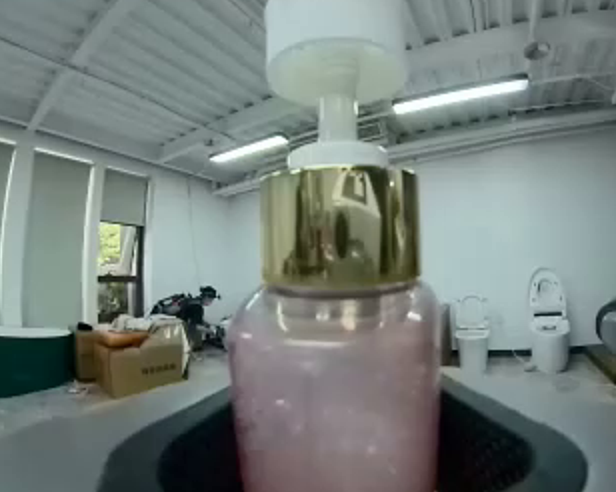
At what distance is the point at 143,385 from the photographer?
2595mm

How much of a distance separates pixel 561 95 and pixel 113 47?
436.2cm

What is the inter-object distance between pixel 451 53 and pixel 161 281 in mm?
4393

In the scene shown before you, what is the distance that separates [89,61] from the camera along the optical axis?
198.5 centimetres

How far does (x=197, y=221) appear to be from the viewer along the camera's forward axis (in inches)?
183.42

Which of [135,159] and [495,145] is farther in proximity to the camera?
[135,159]

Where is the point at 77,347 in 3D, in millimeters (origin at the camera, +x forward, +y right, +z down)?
(2638, -2333, 1040)

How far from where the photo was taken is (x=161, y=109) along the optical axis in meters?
2.905

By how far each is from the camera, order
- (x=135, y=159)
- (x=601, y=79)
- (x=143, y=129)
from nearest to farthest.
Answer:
(x=601, y=79) → (x=143, y=129) → (x=135, y=159)

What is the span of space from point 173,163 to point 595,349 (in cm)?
567.1

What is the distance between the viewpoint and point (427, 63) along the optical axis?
6.600 feet

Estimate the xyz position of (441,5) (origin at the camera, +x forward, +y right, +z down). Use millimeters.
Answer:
(1539, 864, -1617)

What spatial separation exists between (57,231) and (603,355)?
595.2 cm

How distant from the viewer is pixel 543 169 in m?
2.744

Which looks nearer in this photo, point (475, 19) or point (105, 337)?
point (475, 19)

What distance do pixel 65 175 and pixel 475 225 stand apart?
4916mm

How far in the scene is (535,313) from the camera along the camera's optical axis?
260.3 centimetres

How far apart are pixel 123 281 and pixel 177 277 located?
0.765 m

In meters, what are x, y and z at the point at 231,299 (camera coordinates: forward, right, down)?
(5.104, -1.317, 0.910)

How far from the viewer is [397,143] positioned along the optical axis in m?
3.617

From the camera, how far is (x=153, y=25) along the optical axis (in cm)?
173.6

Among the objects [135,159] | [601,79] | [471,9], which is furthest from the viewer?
[135,159]

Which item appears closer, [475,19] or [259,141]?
[475,19]
